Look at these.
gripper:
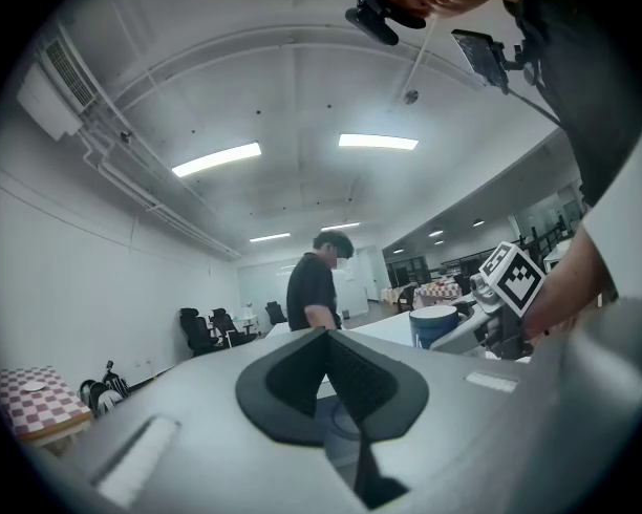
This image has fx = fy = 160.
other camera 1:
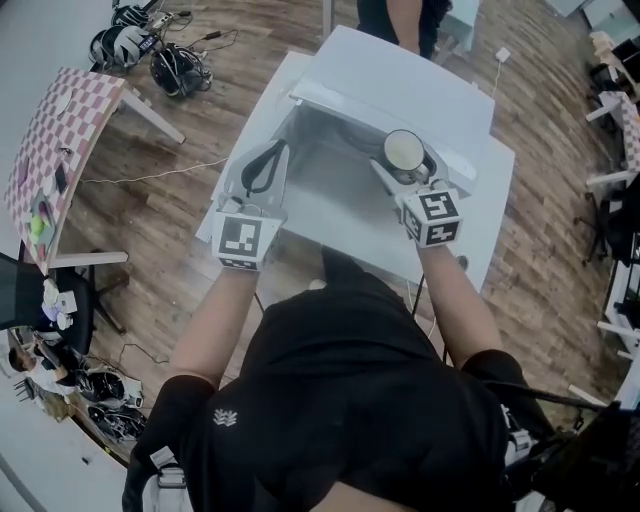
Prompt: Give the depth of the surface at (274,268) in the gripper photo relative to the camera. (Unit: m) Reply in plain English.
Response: From the lens, the surface at (274,268) in the gripper photo is about 5.57 m away.

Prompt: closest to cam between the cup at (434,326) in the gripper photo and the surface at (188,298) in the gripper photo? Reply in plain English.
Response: Of the cup at (434,326) in the gripper photo and the surface at (188,298) in the gripper photo, the one in front from the camera's view is the cup at (434,326) in the gripper photo.

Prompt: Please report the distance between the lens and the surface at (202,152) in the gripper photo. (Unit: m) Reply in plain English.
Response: The distance from the camera to the surface at (202,152) in the gripper photo is 2.16 m.

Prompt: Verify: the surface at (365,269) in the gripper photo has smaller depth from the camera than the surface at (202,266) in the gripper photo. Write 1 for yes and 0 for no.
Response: 0

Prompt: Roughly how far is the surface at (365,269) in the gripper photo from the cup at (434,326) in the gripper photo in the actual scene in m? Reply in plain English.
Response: Taking depth into account, the surface at (365,269) in the gripper photo and the cup at (434,326) in the gripper photo are 6.04 m apart.

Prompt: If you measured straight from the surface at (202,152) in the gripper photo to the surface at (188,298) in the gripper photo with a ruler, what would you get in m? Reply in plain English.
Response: Measured point to point, the surface at (202,152) in the gripper photo and the surface at (188,298) in the gripper photo are 3.03 m apart.

